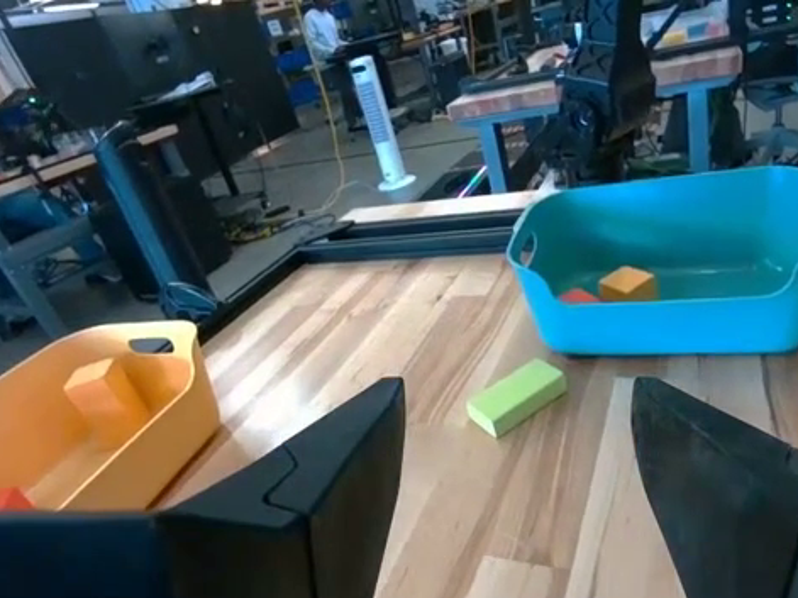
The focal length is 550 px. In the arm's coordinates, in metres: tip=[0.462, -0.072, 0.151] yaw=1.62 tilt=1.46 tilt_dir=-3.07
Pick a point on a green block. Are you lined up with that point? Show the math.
Green block: at (519, 395)
Going straight down, the gripper lands: below the picture
Offset right in the picture ~ -0.011 m
Offset up in the picture ~ 0.199 m
Picture right, in the arm's axes = (cos(yaw), sin(yaw)) = (cos(1.62), sin(1.62)) = (-0.049, 0.999)
Picture up, in the arm's axes = (-sin(yaw), cos(yaw)) = (-0.999, -0.049)
Move = offset right * picture right + offset up * picture up = -0.011 * (-0.049, 0.999) + 0.199 * (-0.999, -0.049) = (-0.198, -0.021) m
Goal = tip + move = (0.462, -0.072) + (-0.198, -0.021) = (0.264, -0.093) m
Distance to move = sqrt((-0.198)**2 + (-0.021)**2) = 0.199 m
Lined up (within 0.02 m)? 0.199 >= 0.02, so no
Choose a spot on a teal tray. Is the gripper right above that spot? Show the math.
Teal tray: at (673, 254)
Going straight down, the gripper lands: below the picture
Offset right in the picture ~ 0.131 m
Offset up in the picture ~ 0.337 m
Picture right, in the arm's axes = (cos(yaw), sin(yaw)) = (cos(1.62), sin(1.62)) = (-0.049, 0.999)
Picture up, in the arm's axes = (-sin(yaw), cos(yaw)) = (-0.999, -0.049)
Move = offset right * picture right + offset up * picture up = 0.131 * (-0.049, 0.999) + 0.337 * (-0.999, -0.049) = (-0.343, 0.114) m
Goal = tip + move = (0.462, -0.072) + (-0.343, 0.114) = (0.119, 0.042) m
Distance to move = sqrt((-0.343)**2 + 0.114**2) = 0.361 m
Lined up (within 0.02 m)? 0.361 >= 0.02, so no
